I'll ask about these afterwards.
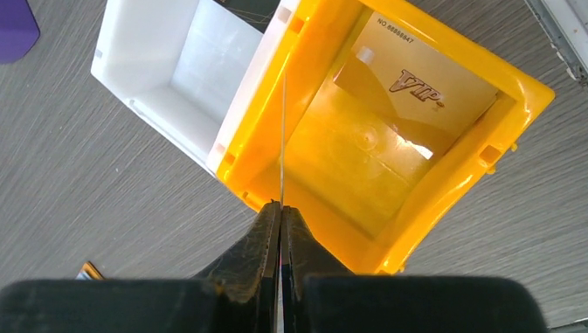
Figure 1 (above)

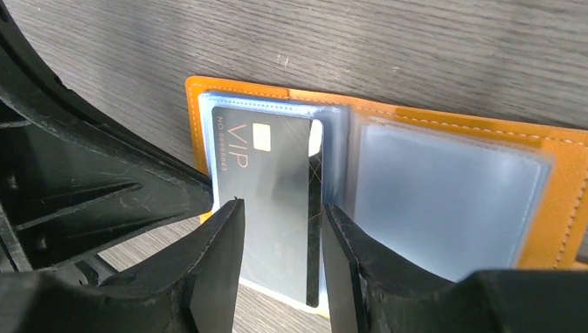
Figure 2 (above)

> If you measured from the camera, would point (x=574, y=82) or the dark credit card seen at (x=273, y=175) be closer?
point (x=574, y=82)
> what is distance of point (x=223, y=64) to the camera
approx. 16.7 cm
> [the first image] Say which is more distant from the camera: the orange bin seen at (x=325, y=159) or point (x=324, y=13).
the orange bin seen at (x=325, y=159)
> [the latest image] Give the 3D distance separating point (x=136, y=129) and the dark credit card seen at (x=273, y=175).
approx. 10.5 cm
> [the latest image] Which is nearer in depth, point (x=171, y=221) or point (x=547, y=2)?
point (x=547, y=2)
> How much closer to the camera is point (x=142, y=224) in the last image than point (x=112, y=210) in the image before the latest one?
25.6 cm
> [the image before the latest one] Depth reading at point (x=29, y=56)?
approx. 41.2 cm
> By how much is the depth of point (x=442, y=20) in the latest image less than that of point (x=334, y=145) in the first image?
17.0 cm
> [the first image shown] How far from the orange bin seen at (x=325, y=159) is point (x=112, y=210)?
approx. 27.4 cm
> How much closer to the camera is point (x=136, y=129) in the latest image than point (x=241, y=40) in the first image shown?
7.7 cm
